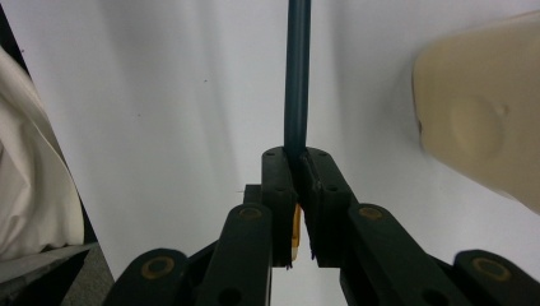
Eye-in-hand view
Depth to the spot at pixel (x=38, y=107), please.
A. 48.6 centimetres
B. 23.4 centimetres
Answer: B.
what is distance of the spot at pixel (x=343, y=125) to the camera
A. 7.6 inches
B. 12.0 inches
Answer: A.
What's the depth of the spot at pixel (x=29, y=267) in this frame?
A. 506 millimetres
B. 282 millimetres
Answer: B.
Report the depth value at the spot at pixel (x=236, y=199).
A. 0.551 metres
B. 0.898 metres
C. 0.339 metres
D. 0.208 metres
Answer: D.
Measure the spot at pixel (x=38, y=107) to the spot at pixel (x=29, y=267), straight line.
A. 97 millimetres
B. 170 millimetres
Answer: B.
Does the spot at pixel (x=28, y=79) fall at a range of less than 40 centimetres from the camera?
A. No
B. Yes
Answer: B.
